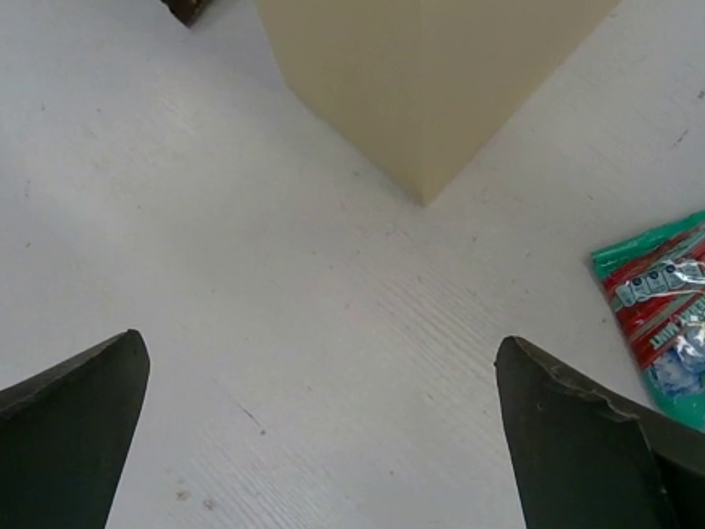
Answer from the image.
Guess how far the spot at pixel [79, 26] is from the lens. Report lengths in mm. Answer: The camera is 411 millimeters from the spot at pixel [79, 26].
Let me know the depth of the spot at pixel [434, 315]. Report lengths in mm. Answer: 347 millimeters.
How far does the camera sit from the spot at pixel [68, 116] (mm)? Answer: 397 millimeters.
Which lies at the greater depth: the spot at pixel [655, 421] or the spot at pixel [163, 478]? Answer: Farther: the spot at pixel [163, 478]
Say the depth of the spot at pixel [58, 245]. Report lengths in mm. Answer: I'd say 378 millimeters.
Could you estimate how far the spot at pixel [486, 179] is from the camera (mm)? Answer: The depth is 361 millimeters.
